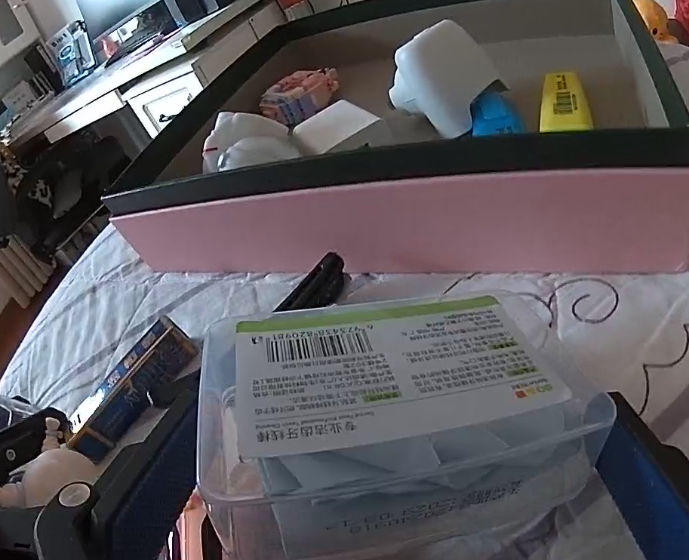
distant one of the point at <318, 263>, the point at <401, 100>: the point at <401, 100>
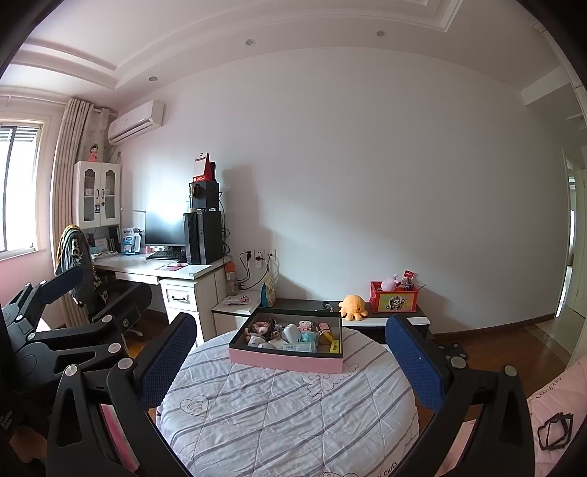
distant one of the point at <262, 316>, the point at <345, 220>: the point at <345, 220>
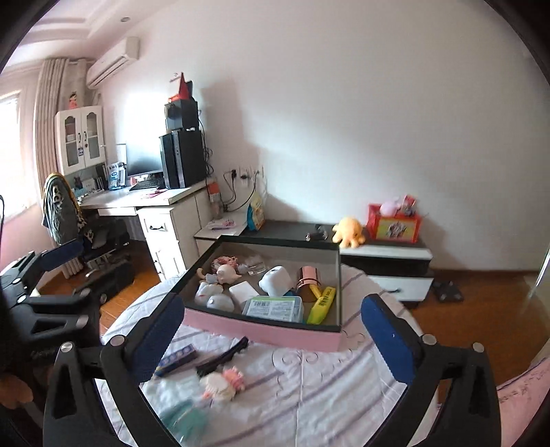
distant one of the point at <200, 377>, the point at <386, 222>: the point at <386, 222>
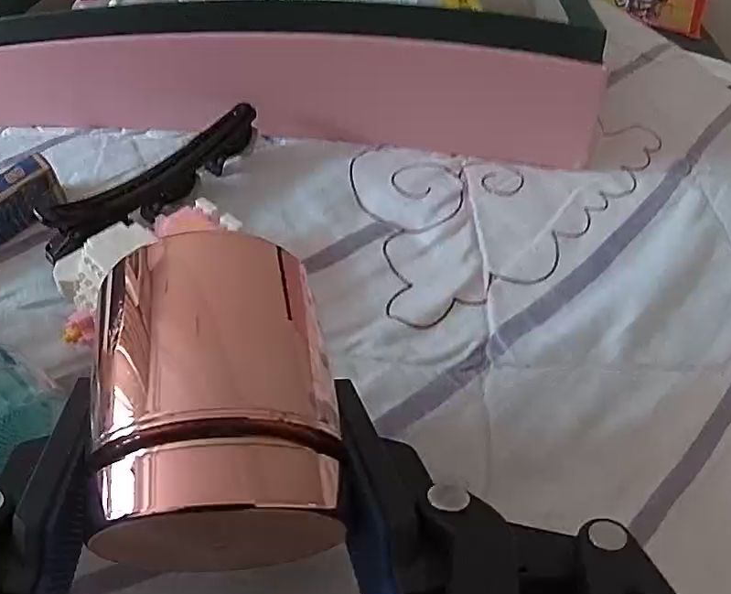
distant one of the point at <284, 401>, the point at <674, 400>: the point at <674, 400>
